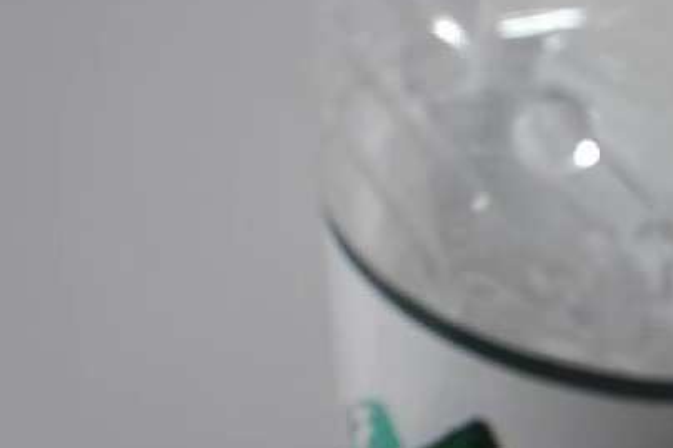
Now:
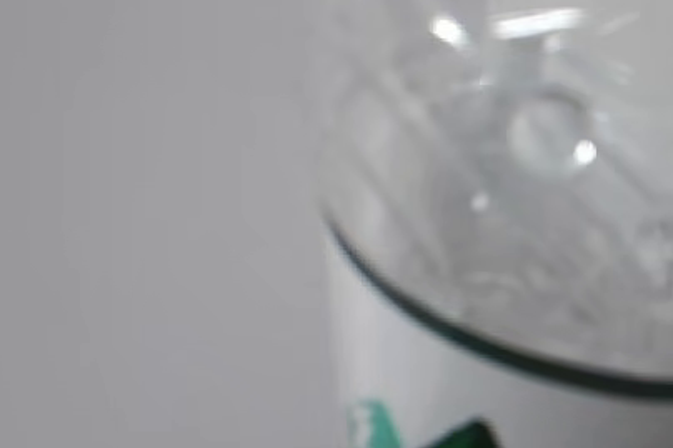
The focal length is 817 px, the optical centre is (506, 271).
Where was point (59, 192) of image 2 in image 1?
[38, 163]
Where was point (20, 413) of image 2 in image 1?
out of view
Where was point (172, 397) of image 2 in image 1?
[151, 373]
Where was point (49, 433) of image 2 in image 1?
[25, 407]
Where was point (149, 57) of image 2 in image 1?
[132, 28]
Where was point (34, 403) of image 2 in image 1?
[10, 376]
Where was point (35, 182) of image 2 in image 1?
[14, 152]
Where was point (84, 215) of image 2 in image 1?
[63, 187]
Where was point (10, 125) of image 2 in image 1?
out of view
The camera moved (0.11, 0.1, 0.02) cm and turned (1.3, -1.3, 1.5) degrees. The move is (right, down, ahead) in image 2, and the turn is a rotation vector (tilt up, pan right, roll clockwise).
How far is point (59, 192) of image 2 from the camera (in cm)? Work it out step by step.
In image 1: (38, 163)
Lens distortion: small
Without the rotation = (38, 163) rotated by (-1.3, 1.3, -1.5) degrees = (61, 195)
Shift in y = 195 - 192 = 3 px, too small to triangulate
Estimated depth ~ 32.1 cm
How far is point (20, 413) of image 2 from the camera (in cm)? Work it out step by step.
In image 1: out of view, so can't triangulate
Estimated depth ~ 29.5 cm
